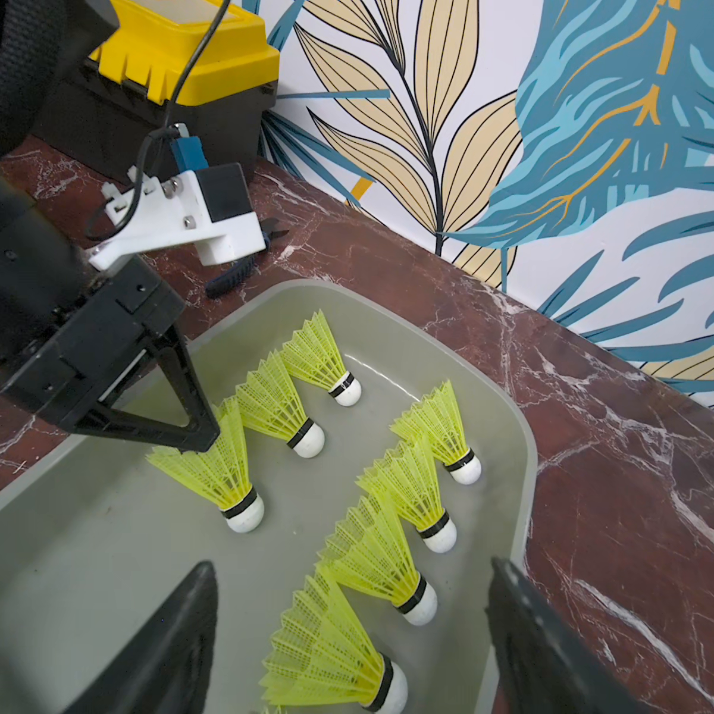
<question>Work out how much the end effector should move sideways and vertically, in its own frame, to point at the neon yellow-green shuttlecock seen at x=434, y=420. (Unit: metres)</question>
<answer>right 0.065m / down 0.104m</answer>
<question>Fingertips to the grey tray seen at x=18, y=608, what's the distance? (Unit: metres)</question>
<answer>about 0.234m</answer>
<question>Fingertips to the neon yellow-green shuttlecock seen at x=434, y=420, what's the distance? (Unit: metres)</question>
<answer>about 0.240m</answer>
